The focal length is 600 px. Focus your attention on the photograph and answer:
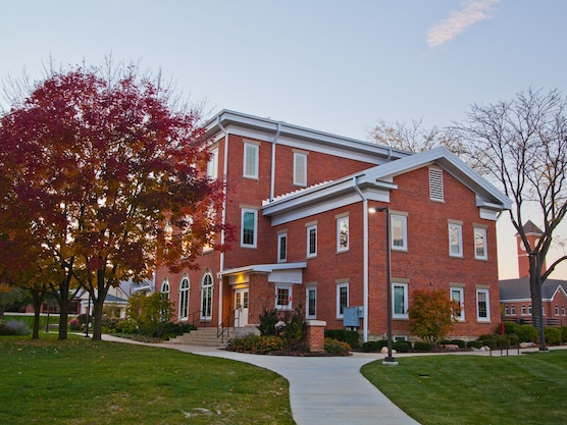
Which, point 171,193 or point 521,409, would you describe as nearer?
point 521,409

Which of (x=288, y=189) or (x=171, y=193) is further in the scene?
(x=288, y=189)

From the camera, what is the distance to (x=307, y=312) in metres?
29.8

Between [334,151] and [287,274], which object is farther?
[334,151]

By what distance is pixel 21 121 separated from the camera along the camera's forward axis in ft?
66.0

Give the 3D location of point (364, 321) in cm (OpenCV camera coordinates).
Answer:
(348, 469, 2564)

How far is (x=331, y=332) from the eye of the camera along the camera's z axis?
26308 mm

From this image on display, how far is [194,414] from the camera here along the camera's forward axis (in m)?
9.43

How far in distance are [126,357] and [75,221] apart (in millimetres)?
7500

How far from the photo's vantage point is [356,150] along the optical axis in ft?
121

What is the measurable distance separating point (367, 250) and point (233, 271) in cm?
719

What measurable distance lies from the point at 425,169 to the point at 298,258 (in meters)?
7.81

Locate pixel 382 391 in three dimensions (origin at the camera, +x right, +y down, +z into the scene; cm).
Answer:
(206, 372, 1235)

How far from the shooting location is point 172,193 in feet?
71.2

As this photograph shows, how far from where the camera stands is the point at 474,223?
100ft

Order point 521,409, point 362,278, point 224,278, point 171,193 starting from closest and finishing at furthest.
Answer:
point 521,409 → point 171,193 → point 362,278 → point 224,278

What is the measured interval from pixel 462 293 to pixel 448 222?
138 inches

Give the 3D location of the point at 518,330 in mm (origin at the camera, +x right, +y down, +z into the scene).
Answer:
(11672, 5873, 29504)

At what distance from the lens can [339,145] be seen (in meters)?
36.0

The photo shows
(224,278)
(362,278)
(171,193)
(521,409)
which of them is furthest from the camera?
(224,278)

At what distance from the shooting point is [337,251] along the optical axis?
28.0 m

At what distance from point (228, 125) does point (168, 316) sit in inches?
442

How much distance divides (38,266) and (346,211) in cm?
1332
